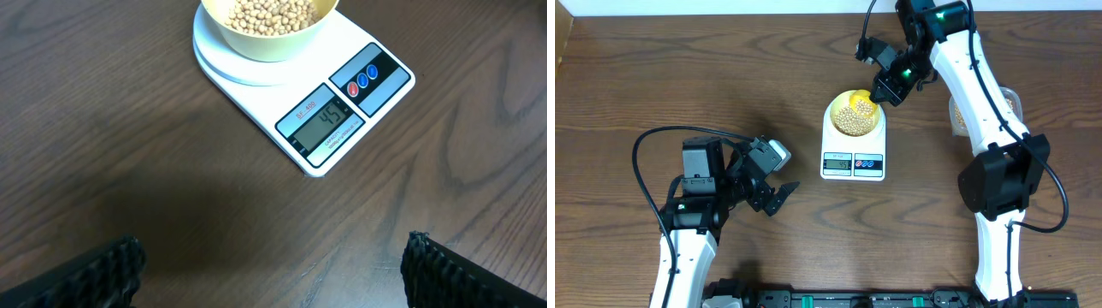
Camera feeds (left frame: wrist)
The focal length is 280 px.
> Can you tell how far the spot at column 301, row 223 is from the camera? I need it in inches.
9.3
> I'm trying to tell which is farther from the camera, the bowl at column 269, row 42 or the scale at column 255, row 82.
scale
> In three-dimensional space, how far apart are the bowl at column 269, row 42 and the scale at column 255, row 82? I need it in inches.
1.9
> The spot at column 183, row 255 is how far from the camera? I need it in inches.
9.0
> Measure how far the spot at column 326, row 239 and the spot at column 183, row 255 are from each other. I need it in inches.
4.7
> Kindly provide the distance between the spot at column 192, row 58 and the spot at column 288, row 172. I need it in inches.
6.5
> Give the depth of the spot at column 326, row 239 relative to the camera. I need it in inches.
9.1
